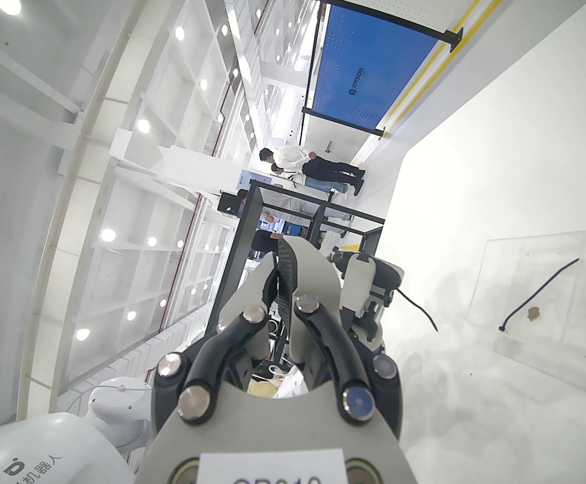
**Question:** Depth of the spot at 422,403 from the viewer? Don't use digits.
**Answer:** thirty-two centimetres

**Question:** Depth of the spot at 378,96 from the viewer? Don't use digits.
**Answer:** two hundred eighty-five centimetres

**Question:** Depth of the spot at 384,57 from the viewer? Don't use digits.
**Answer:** two hundred twenty-eight centimetres

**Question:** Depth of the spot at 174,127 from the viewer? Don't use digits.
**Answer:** five hundred fourteen centimetres

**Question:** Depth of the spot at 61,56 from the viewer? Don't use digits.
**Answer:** three hundred twenty-seven centimetres

